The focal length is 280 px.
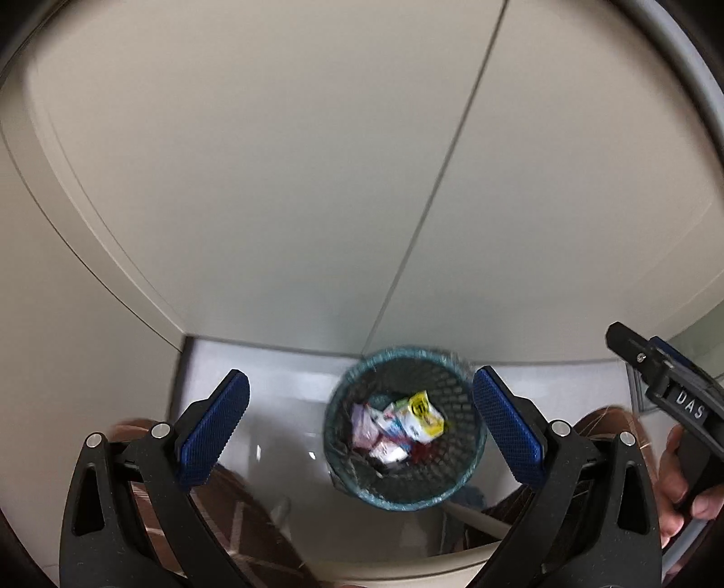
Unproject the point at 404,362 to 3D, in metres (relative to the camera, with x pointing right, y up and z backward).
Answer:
(0.079, -0.114, -0.477)

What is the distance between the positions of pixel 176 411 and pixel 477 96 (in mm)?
832

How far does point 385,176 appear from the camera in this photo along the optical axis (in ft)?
0.66

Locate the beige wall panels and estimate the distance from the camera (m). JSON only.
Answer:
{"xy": [272, 181], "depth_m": 0.207}

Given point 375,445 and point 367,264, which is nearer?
point 367,264

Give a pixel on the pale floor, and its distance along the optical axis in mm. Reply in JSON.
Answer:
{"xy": [272, 407], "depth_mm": 626}

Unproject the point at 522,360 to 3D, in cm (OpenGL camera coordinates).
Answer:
(40.7, -15.5, -59.8)

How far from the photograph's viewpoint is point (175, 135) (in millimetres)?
156

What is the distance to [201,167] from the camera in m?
0.19

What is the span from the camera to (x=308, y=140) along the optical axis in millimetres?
174

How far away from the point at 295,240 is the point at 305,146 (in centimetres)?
11.1

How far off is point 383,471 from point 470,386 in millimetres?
269

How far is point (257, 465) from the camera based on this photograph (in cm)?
55.5

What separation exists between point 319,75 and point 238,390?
0.18 m

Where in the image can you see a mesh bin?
(405, 428)

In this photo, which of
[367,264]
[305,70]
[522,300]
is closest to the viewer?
[305,70]

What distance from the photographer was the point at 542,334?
0.45 metres

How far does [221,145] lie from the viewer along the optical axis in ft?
0.56

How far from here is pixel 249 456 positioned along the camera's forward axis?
22.09 inches

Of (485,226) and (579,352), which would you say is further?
(579,352)
